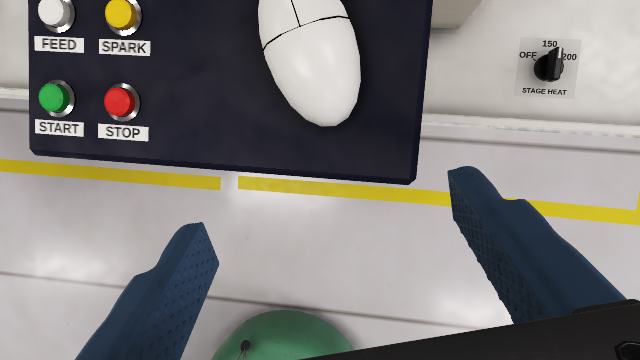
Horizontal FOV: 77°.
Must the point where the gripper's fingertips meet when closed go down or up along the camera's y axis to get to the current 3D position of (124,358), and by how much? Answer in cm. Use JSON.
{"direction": "down", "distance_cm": 2.7}

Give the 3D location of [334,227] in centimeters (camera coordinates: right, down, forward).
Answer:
(4.8, 15.7, 134.2)

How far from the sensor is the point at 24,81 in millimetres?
542

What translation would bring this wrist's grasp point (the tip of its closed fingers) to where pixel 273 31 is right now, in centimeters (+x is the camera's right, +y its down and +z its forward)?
(-3.2, -10.7, 10.1)

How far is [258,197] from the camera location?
136.3 cm

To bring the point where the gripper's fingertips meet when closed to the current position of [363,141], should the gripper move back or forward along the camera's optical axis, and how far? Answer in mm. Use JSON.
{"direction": "forward", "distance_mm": 132}

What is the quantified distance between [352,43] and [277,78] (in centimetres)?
5.3

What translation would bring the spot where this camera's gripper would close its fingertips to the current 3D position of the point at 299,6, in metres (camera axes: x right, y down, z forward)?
(-0.015, -0.120, 0.094)

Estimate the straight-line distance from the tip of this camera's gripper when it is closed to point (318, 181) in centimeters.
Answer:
118.2

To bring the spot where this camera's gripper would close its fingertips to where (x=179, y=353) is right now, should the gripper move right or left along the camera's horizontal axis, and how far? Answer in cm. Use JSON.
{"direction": "left", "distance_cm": 4.3}

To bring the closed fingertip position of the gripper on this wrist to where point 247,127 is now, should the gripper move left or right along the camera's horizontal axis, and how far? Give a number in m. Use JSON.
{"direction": "left", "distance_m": 0.055}

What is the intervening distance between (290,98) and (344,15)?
6.3cm

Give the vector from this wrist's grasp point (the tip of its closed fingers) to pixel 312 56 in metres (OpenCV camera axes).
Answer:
(-0.007, -0.090, 0.096)

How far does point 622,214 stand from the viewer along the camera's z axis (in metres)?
1.23

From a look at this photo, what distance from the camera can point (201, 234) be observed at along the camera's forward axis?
14.8 centimetres

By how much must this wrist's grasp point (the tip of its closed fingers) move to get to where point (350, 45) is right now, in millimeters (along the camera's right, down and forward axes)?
(17, -100, 105)

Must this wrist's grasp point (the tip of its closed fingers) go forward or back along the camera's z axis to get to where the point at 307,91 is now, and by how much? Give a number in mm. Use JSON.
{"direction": "forward", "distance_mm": 103}

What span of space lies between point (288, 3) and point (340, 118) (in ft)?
0.26

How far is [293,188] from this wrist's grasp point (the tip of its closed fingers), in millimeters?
1197

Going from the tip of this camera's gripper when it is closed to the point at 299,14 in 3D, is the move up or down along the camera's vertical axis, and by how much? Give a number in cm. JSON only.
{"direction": "up", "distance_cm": 11.5}
